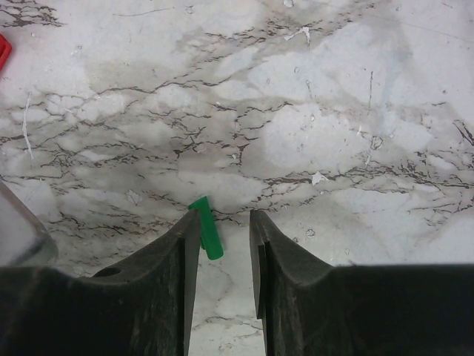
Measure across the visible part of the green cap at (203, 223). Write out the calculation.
Actual size: about 4.1 cm
Edges: (196, 200), (216, 259)
Size in pixels = sqrt((216 - 196)^2 + (259 - 200)^2) = 62 px
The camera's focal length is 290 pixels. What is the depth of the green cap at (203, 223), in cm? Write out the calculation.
Depth = focal length * actual size / size in pixels = 290 * 4.1 / 62 = 19.2 cm
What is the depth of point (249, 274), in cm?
20.2
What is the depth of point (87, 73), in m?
0.18
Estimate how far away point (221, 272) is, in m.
0.20
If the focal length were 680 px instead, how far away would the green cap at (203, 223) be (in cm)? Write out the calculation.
Depth = focal length * actual size / size in pixels = 680 * 4.1 / 62 = 45.0 cm
